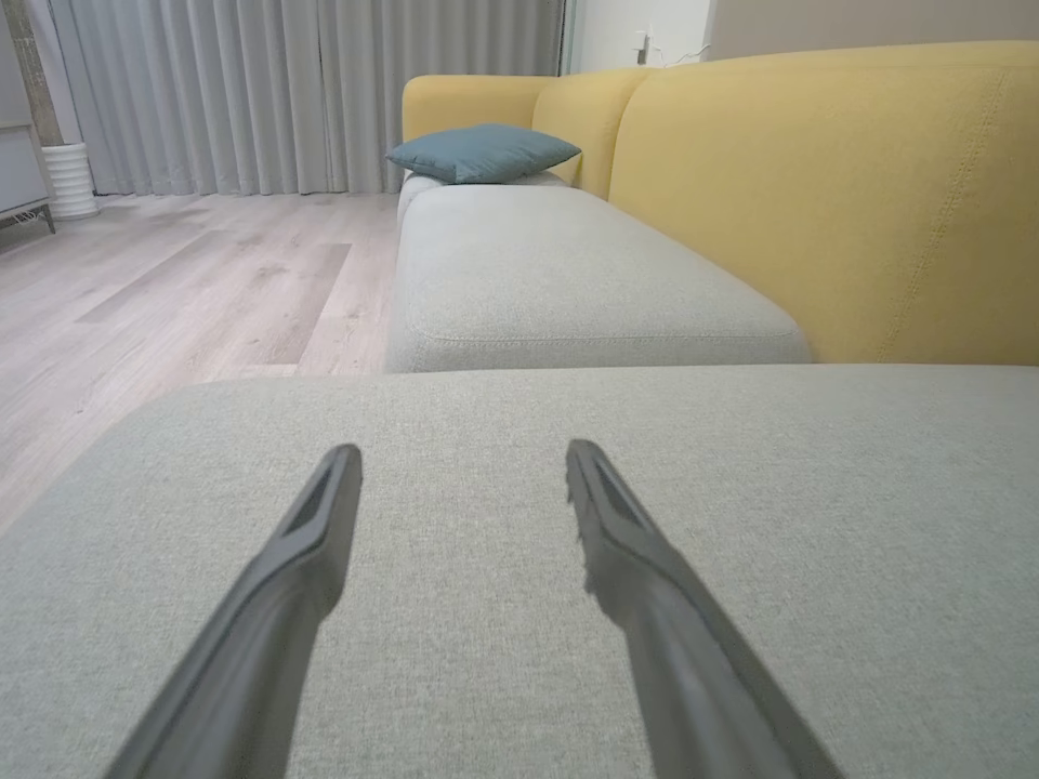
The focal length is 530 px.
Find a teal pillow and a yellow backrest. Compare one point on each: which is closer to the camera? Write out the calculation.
Teal pillow: at (487, 153), depth ≈ 162.8 cm
Yellow backrest: at (910, 182), depth ≈ 58.9 cm
Compare the depths: 58.9 < 162.8
Answer: yellow backrest
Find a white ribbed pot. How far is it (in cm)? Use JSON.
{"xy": [68, 169], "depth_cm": 271.1}
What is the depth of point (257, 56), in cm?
316.0
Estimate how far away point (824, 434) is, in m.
0.379
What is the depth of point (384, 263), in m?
2.110
